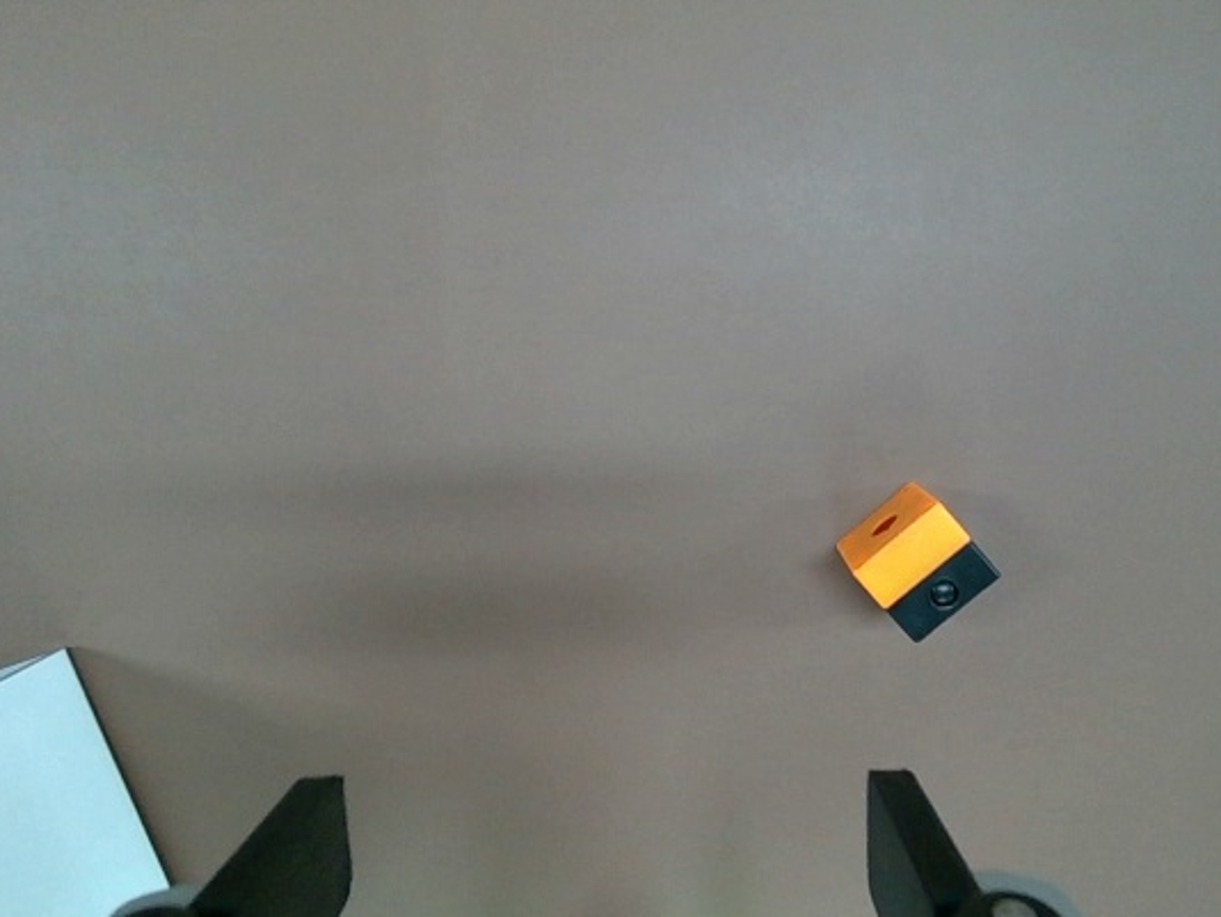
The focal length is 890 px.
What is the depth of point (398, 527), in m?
0.651
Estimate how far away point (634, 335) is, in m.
0.621
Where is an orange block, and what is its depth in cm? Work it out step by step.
Position in the image: (913, 533)
Edge pixels: (857, 580), (943, 508)
Apparent size = sqrt((943 - 857)**2 + (580 - 508)**2) = 112 px
Actual size ~ 7.1 cm
Distance from the camera = focal length * actual size / apparent size = 890 * 7.1 / 112 = 56.4 cm
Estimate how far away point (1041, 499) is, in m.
0.631
